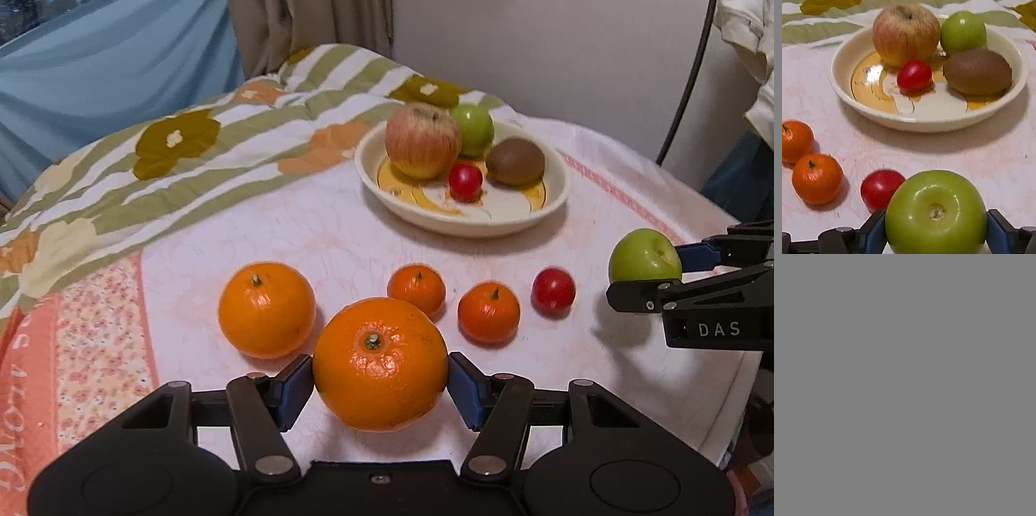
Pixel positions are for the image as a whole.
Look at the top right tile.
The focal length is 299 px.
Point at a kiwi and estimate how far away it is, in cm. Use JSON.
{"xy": [977, 71], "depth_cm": 26.4}
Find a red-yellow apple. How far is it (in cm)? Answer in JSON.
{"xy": [905, 33], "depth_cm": 27.2}
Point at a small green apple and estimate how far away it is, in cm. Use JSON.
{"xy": [963, 33], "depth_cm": 29.8}
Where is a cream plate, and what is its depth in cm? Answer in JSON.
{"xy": [1018, 79], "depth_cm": 26.5}
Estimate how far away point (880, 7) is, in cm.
79.1
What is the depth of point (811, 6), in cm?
85.9
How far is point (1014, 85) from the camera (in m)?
0.267
